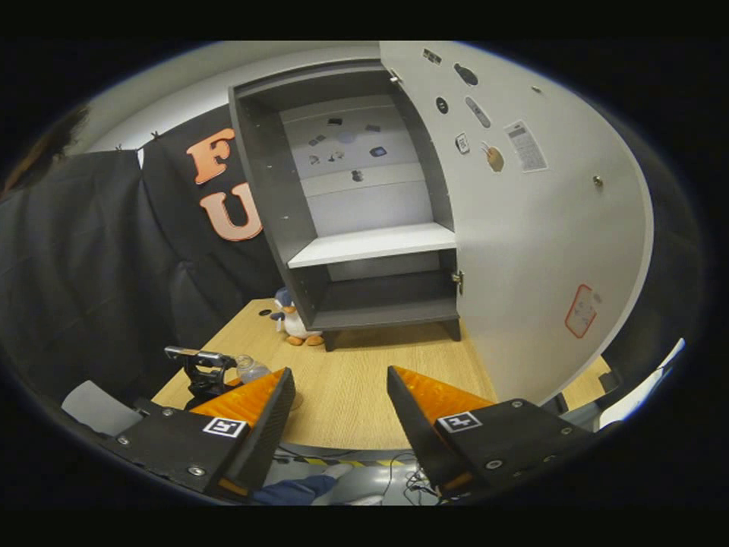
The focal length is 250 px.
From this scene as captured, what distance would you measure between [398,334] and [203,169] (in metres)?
1.09

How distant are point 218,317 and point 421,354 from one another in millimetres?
982

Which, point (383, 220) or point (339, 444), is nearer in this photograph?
point (339, 444)

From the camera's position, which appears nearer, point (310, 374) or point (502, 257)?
point (502, 257)

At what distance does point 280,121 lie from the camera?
593 millimetres

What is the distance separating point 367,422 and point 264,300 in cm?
80.1

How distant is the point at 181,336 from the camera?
34.66 inches

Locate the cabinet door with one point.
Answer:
(530, 251)

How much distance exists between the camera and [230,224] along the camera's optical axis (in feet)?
2.99

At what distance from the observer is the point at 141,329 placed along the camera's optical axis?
0.78 metres

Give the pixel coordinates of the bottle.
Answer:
(249,368)

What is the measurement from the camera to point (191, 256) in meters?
0.92

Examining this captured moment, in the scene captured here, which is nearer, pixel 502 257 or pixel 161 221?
pixel 502 257

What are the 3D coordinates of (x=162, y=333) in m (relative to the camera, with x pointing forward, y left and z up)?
(0.829, 0.962, -0.330)

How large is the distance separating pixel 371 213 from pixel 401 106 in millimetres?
409

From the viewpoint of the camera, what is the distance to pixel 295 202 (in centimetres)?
63.1

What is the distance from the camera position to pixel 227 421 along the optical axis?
6.5 centimetres

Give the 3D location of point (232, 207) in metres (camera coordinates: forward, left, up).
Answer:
(0.885, 0.551, 0.328)

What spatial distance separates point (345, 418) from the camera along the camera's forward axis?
40.1cm
